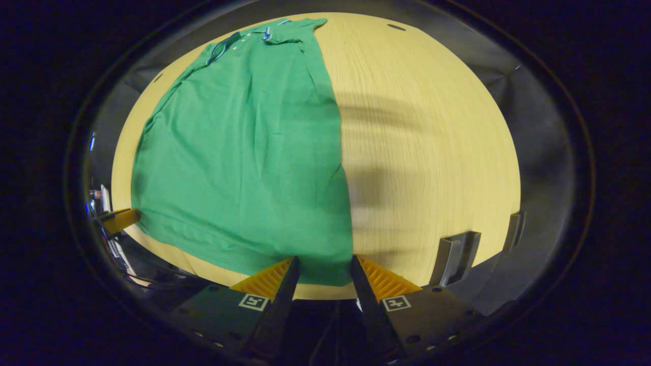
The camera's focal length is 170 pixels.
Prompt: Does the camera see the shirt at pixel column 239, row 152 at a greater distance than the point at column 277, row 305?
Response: Yep

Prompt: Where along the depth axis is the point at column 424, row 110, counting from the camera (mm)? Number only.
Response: 136

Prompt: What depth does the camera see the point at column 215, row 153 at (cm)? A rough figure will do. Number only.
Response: 13

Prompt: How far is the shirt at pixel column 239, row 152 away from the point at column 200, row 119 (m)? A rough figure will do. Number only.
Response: 0.09

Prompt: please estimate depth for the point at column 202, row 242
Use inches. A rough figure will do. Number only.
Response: 5

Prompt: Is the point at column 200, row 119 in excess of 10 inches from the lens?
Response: Nope

